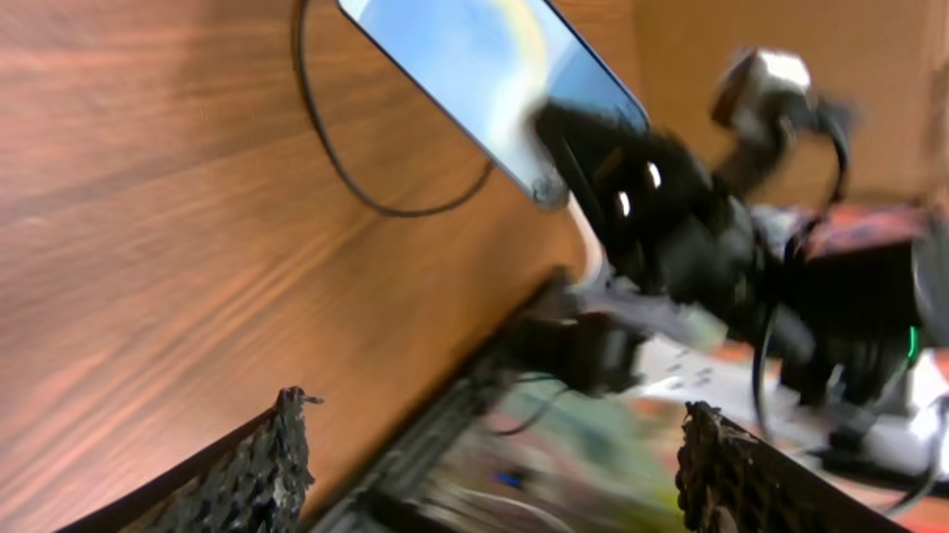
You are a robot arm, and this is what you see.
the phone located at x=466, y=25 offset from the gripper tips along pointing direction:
20 centimeters
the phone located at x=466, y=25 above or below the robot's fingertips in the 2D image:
Above
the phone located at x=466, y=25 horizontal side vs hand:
Left
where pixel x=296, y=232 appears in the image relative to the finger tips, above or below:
Above
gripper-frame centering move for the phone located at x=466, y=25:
2 centimeters to the left / 6 centimeters up
